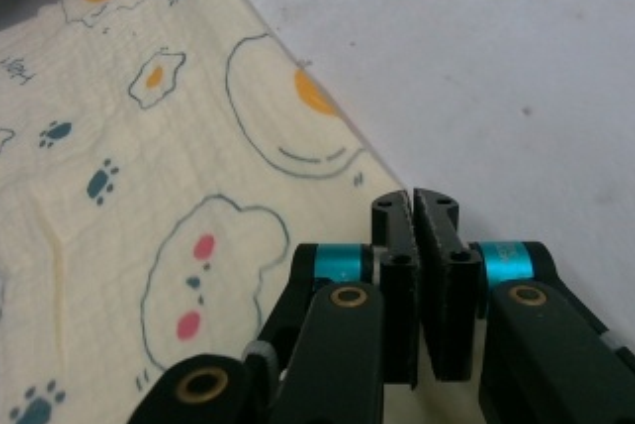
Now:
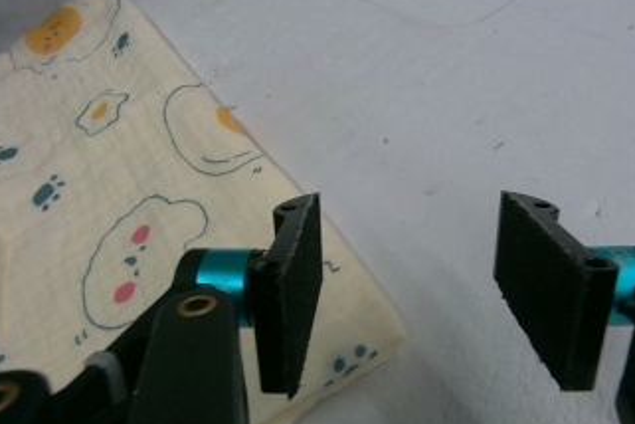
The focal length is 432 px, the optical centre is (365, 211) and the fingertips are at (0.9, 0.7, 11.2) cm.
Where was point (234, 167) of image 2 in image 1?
[327, 172]
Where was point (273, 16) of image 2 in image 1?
out of view
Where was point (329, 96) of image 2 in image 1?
[438, 42]
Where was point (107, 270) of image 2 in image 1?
[168, 292]
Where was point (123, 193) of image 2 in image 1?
[182, 186]
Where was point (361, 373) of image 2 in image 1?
out of view
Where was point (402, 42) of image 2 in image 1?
out of view
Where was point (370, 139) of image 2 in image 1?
[504, 108]
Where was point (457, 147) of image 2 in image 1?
out of view
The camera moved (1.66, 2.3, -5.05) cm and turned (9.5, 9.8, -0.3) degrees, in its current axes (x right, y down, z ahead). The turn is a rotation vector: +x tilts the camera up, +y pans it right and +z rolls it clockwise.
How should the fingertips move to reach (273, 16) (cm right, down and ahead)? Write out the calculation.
Match in image 1: out of view, so can't triangulate
Depth by eye ≈ 24.5 cm
Right of the camera = (x - centre x) · depth / focal length = (273 - 365) · 24.5 / 432 = -5.2 cm
Down from the camera = (y - centre y) · depth / focal length = (16 - 211) · 24.5 / 432 = -11.1 cm
From the fingertips = (right, down, depth) - fingertips = (-5.2, -11.1, 24.5) - (0.9, 0.7, 11.2) = (-6.1, -11.8, 13.3) cm
If I closed now, would that point be between the fingertips? no
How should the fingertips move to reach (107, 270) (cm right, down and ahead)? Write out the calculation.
Match in image 1: (168, 292)
Lens distortion: small
With the camera's turn undone = (168, 292) rotated by (-9.5, -9.8, 0.3) degrees = (56, 381)
Parallax in y = 381 - 270 = 111 px
Pixels from centre = 381 - 211 = 170 px
Depth = (focal length · move down - pixels from centre · move ahead) / parallax = (432 · 2.3 - 170 · (-5.05)) / 111 = (993.6 - (-858.5)) / 111 = 1852.1 / 111 = 16.7 cm
Right of the camera = (x - centre x) · depth / focal length = (107 - 365) · 16.7 / 432 = -10.0 cm
Down from the camera = (y - centre y) · depth / focal length = (270 - 211) · 16.7 / 432 = 2.3 cm
From the fingertips = (right, down, depth) - fingertips = (-10.0, 2.3, 16.7) - (0.9, 0.7, 11.2) = (-10.9, 1.6, 5.5) cm
If I closed now, would that point be between the fingertips? no
